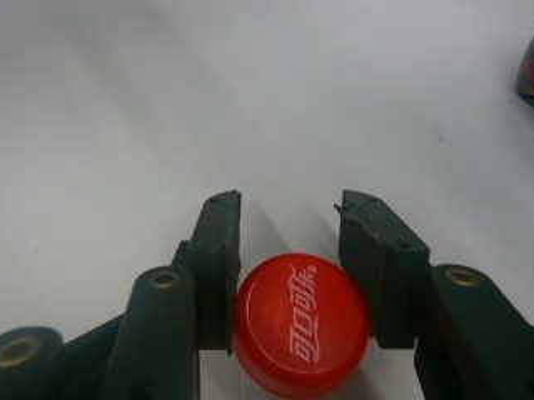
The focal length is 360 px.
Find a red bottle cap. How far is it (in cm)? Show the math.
Position in the image: (302, 324)
Opposite edges: (236, 326), (369, 326)
Size in pixels = 369 - 236 = 133 px
Real size ~ 2.5 cm
Distance from the camera = focal length * real size / size in pixels = 360 * 2.5 / 133 = 6.8 cm
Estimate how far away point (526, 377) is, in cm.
4.3
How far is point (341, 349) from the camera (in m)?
0.064
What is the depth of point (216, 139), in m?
0.130
